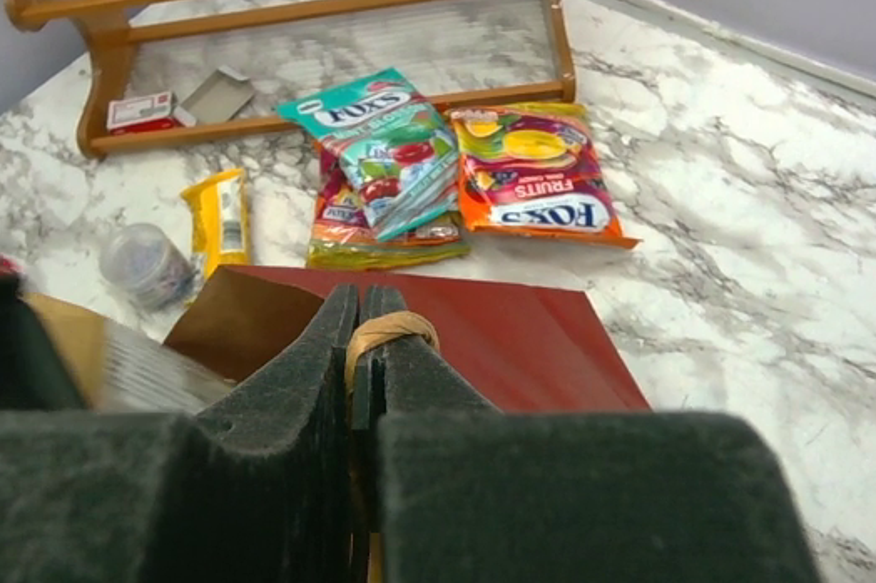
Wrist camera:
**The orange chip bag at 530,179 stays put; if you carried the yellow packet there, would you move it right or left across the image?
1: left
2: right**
2

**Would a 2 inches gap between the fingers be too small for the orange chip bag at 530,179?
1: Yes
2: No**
1

